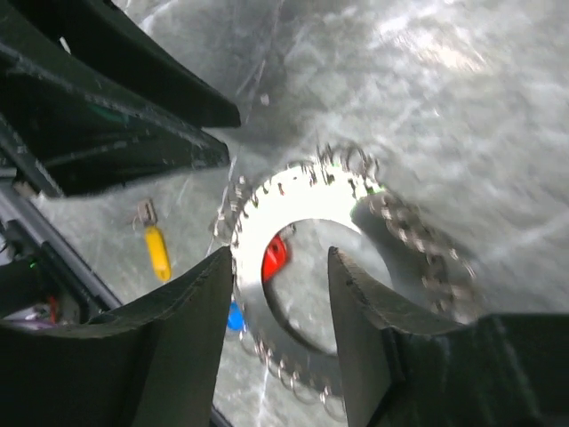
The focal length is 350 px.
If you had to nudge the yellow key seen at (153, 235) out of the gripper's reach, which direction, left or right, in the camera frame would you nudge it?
left
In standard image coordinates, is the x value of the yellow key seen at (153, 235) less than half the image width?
yes
